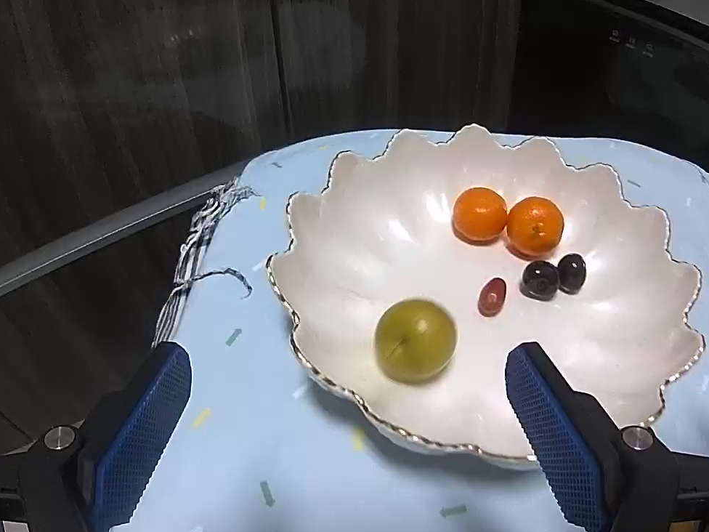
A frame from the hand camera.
Input: Which way along the image's horizontal axis does the red grape tomato at <492, 297> need to go to meet the blue cloth at <237, 387>? Reply with left or right.
Output: left
Input: Which side of the red grape tomato at <492, 297> is the white scalloped bowl at <354, 234> on in the image, left or right?
Output: left
Input: Pick the green plum at <415, 341> as your reference: is the blue cloth at <237, 387> to the left or to the right in the frame?
Output: left
Input: In the robot's view, is the green plum at <415, 341> wider than 9 centimeters? Return a boolean.
Output: false
Input: Which direction in the image, down or up, should the blue cloth at <237, 387> be moved toward the white scalloped bowl at <354, 234>?
Output: up
Input: Which direction on screen, down or up, brings the white scalloped bowl at <354, 234> to the green plum at <415, 341>?
Output: down
Input: For moving the red grape tomato at <492, 297> to the blue cloth at <237, 387>, state the direction in the image: up or down.
Output: down
